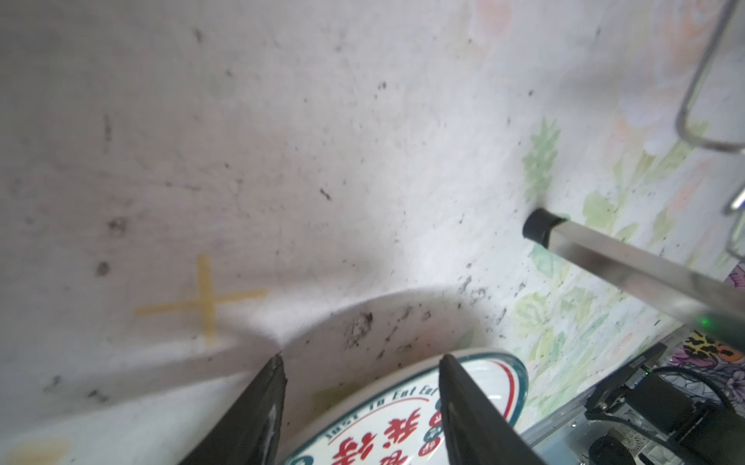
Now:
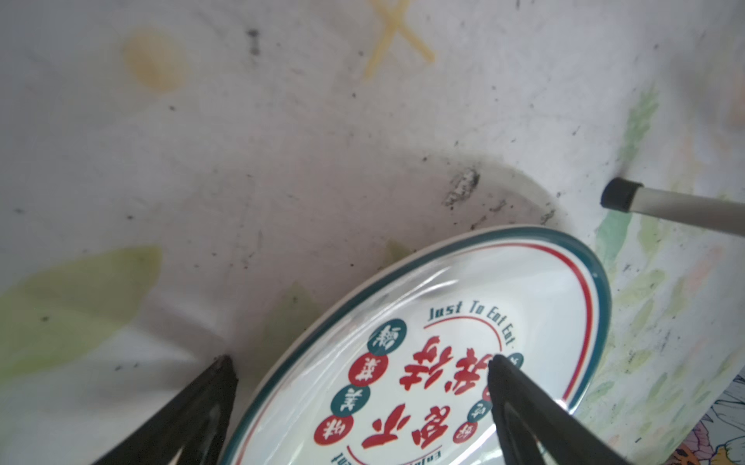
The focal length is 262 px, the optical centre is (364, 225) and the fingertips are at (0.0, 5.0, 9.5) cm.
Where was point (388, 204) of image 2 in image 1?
[294, 380]
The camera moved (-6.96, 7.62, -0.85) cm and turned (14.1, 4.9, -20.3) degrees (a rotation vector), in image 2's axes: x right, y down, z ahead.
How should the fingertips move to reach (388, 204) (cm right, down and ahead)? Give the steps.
Same point in image 1: (294, 380)
Lens distortion: small
Corrected for the turn = (294, 380) rotated by (-14.1, -4.9, 20.3) degrees = (178, 442)
Parallax in y = 442 - 204 = 238 px
Pixels from centre = 442 - 225 = 217 px
Depth = (focal length × move down - pixels from centre × move ahead) / parallax = (262 × 7.62 - 217 × (-0.85)) / 238 = (1996.44 - (-184.45)) / 238 = 2180.89 / 238 = 9.2 cm
Right of the camera = (x - centre x) × depth / focal length = (388 - 364) × 9.2 / 262 = 0.8 cm
Down from the camera = (y - centre y) × depth / focal length = (204 - 225) × 9.2 / 262 = -0.7 cm
From the fingertips = (right, down, depth) - fingertips = (0.8, -0.7, 9.2) - (0.0, 5.0, 9.5) = (0.8, -5.7, -0.3) cm
Between the fingers? no
